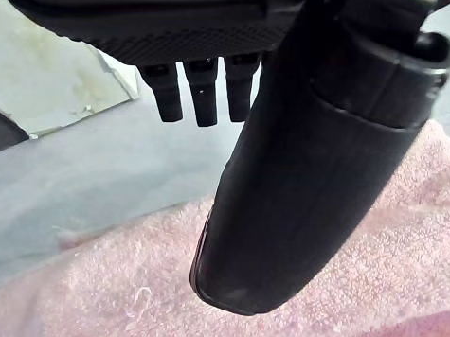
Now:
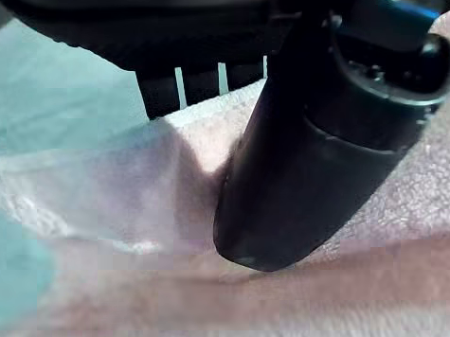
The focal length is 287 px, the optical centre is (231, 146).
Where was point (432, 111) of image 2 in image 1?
on the gripper
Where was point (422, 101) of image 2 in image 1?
on the gripper
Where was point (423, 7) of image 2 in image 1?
on the gripper
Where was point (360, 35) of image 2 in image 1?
on the gripper
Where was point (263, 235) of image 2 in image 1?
on the gripper
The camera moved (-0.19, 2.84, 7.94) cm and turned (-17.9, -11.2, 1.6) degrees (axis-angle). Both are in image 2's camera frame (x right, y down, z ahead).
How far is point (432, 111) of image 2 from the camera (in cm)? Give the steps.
Same point in image 1: it moves with the camera, so can't triangulate
Depth: about 5.2 cm
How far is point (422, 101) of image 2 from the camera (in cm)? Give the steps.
Same point in image 1: it moves with the camera, so can't triangulate
Depth: about 5.2 cm
